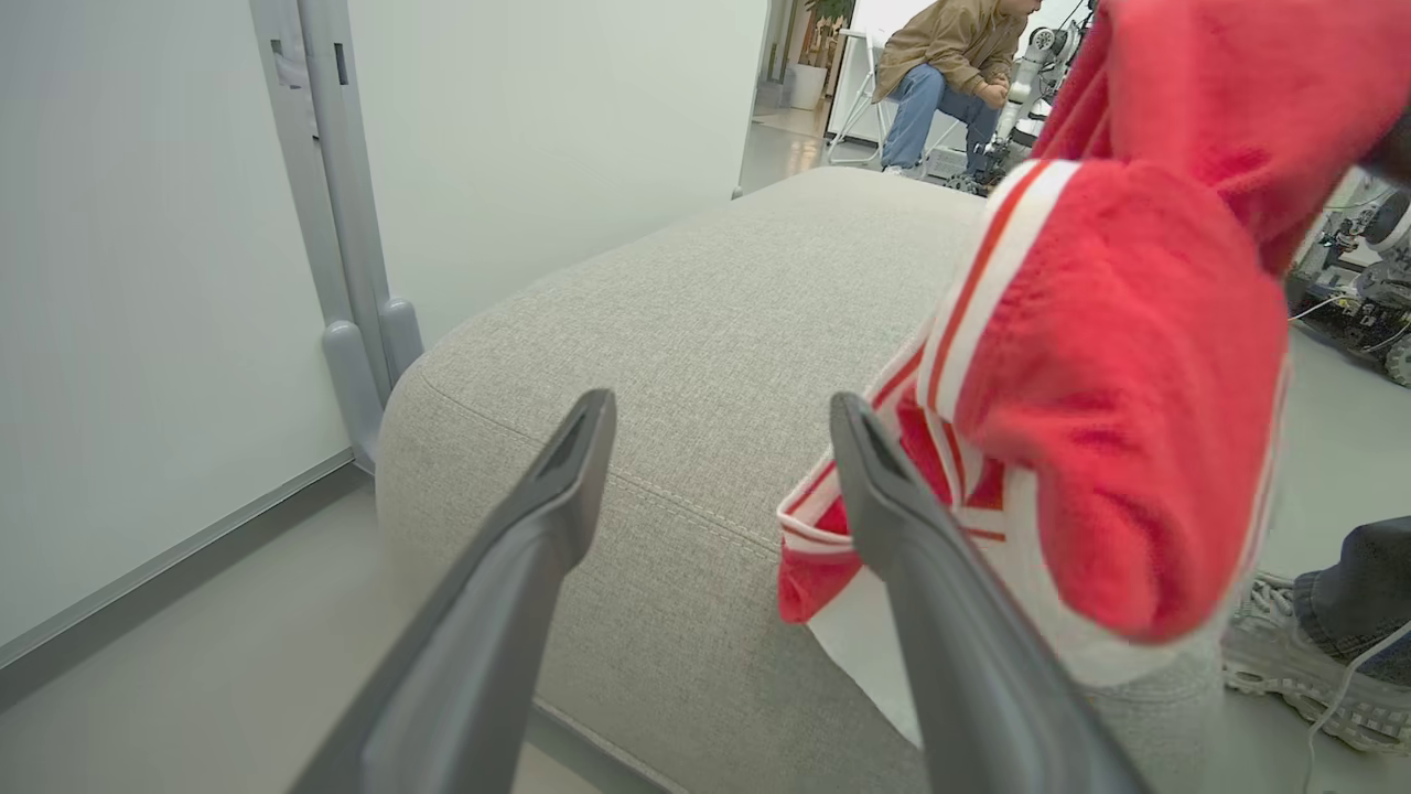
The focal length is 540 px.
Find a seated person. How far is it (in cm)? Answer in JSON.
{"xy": [948, 54], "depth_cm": 219.2}
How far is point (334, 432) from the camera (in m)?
0.589
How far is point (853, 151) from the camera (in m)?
3.446
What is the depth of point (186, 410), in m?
0.450
